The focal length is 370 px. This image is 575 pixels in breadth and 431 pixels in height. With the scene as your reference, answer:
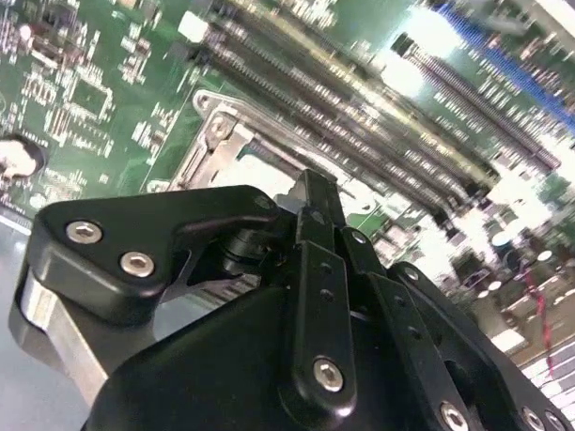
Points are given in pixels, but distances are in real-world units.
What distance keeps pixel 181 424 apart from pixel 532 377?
0.211m

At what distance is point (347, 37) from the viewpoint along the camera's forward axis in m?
0.152

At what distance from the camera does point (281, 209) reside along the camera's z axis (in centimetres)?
12.4

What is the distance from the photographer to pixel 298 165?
0.592 ft

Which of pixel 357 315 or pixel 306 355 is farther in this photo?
pixel 357 315

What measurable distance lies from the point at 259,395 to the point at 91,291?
0.115ft

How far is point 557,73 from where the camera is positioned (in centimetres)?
10.9

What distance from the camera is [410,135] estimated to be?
6.75 inches

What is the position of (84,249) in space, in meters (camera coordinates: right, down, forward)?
(-0.037, 0.006, 0.068)

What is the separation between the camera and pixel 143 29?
0.156 metres

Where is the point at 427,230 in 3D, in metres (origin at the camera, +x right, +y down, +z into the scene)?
(0.076, 0.008, 0.201)

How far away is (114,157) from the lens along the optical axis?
0.624 ft

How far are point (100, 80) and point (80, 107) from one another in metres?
0.018

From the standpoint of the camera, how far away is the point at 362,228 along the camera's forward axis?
0.203 metres

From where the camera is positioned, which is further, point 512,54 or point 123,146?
point 123,146

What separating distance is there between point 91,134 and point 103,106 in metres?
0.018

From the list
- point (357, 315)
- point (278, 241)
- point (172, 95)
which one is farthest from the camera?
point (172, 95)

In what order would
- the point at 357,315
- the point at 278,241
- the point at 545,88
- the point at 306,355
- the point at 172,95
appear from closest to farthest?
the point at 306,355, the point at 357,315, the point at 278,241, the point at 545,88, the point at 172,95

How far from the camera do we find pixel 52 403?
30.3 centimetres

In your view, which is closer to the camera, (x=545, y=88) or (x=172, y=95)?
(x=545, y=88)

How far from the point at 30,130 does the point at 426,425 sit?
0.211 meters

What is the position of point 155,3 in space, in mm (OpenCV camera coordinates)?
(-54, -87, 151)

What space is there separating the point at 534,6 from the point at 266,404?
100 mm
